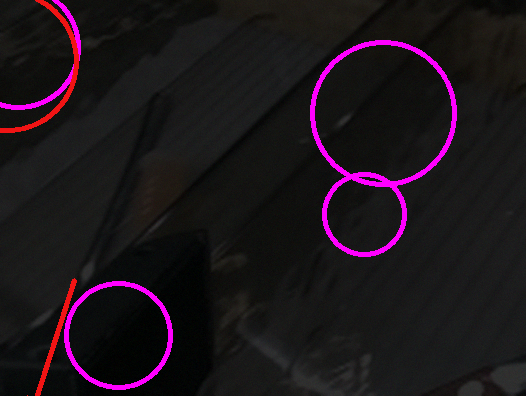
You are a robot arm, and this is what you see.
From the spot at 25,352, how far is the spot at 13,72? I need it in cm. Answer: about 29.6 centimetres
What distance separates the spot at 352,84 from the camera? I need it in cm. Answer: about 25.0 centimetres
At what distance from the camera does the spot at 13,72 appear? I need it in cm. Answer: about 34.0 centimetres
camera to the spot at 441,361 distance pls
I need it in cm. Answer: about 22.2 centimetres
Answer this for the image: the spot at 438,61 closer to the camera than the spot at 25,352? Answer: no
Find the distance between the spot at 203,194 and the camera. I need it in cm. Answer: about 20.8 centimetres
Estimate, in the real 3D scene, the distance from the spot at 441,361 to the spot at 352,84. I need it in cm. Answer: about 11.0 centimetres
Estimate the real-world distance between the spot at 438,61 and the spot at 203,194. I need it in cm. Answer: about 10.6 centimetres
